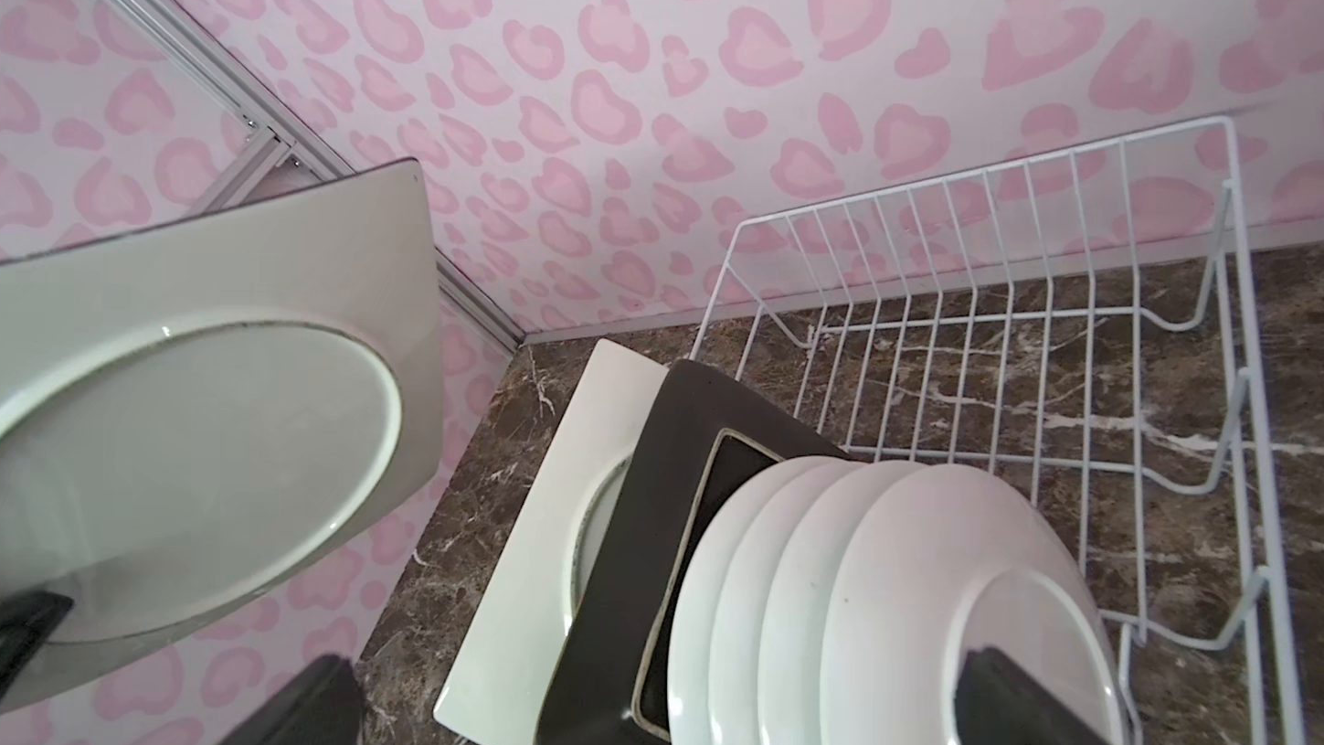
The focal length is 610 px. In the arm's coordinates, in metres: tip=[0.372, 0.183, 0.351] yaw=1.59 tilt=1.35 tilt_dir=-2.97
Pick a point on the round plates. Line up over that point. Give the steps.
Round plates: pixel (920, 641)
Spot straight below the gripper: below the image
Offset right in the image ≈ 0.007 m
Offset up in the image ≈ 0.065 m
Image right, in the arm's axes = (cos(yaw), sin(yaw)) = (cos(1.59), sin(1.59)) = (-0.019, 1.000)
Image up, in the arm's axes = (-sin(yaw), cos(yaw)) = (-1.000, -0.019)
Move = offset right × image right + offset up × image up = 0.007 × (-0.019, 1.000) + 0.065 × (-1.000, -0.019) = (-0.065, 0.006) m
Goal = tip + move = (0.372, 0.183) + (-0.065, 0.006) = (0.307, 0.189) m
Length of the move = √((-0.065)² + 0.006²) = 0.065 m
Lined up to begin with (within 0.02 m)? 0.065 ≥ 0.02, so no
